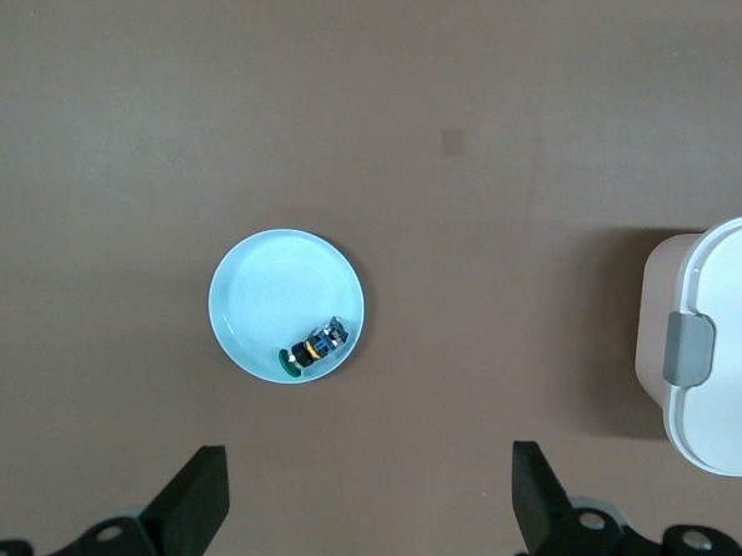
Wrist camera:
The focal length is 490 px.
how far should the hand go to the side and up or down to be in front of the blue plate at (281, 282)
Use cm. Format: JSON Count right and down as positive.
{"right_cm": -13.7, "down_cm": -1.0}
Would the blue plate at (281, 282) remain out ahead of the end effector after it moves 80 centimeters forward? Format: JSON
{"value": false}
